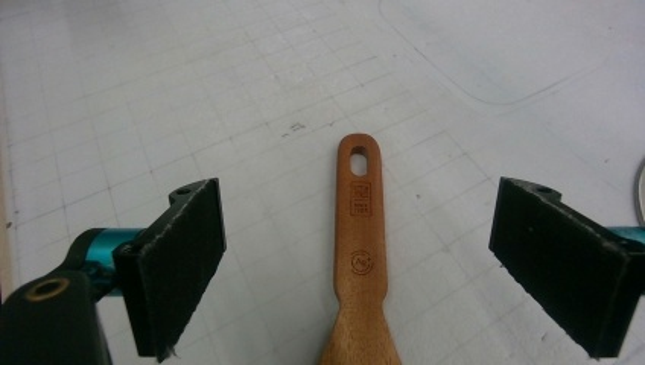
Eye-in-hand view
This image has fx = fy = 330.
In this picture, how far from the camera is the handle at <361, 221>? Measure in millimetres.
165 millimetres
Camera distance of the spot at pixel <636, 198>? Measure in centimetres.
18.3 centimetres
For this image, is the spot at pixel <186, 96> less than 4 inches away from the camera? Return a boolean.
false
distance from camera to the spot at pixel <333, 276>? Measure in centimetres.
15.3 centimetres
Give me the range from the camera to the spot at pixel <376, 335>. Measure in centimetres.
13.9 centimetres
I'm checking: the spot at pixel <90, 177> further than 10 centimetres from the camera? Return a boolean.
true
